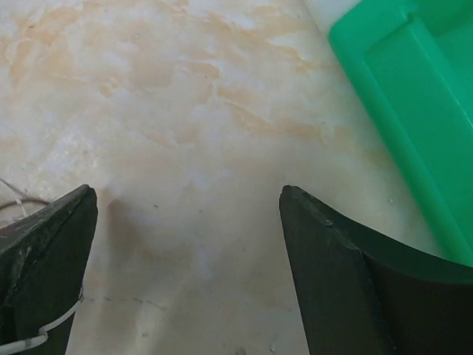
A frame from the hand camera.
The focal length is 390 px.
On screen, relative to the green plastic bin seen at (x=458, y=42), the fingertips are lower.
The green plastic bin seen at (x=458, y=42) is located 13 centimeters from the end effector's fingertips.
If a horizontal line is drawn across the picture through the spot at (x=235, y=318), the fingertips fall above it.
